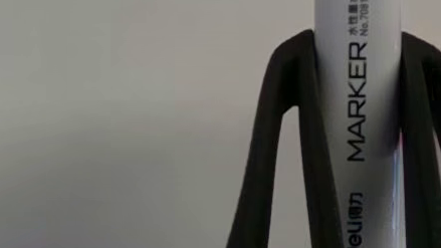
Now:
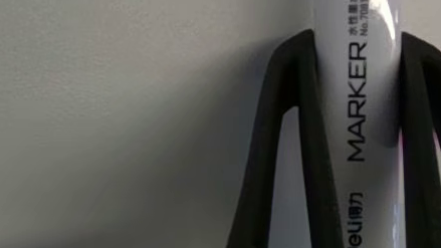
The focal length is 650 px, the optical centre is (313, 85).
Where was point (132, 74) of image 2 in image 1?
[30, 155]
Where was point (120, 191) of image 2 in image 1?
[39, 230]
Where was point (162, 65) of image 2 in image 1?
[49, 145]
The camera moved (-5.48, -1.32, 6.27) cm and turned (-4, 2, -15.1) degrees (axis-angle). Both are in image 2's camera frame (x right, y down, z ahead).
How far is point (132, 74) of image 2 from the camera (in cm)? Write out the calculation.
Same point in image 1: (30, 155)
Lens distortion: small
With the camera's turn undone = (30, 155) rotated by (4, -2, 15.1) degrees = (0, 31)
Parallax in x = 0 - 132 = -132 px
Pixels from centre = 0 - 313 = -313 px
Depth = (focal length × move right - pixels from centre × move ahead) / parallax = (650 × (-5.48) - (-313) × 6.27) / (-132) = (-3562 - (-1962.51)) / (-132) = -1599.49 / (-132) = 12.1 cm
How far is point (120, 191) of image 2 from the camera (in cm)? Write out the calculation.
Same point in image 1: (39, 230)
Lens distortion: small
With the camera's turn undone = (39, 230) rotated by (4, -2, 15.1) degrees = (-8, 106)
Parallax in x = -8 - 120 = -128 px
Pixels from centre = -8 - 313 = -321 px
Depth = (focal length × move right - pixels from centre × move ahead) / parallax = (650 × (-5.48) - (-321) × 6.27) / (-128) = (-3562 - (-2012.67)) / (-128) = -1549.33 / (-128) = 12.1 cm
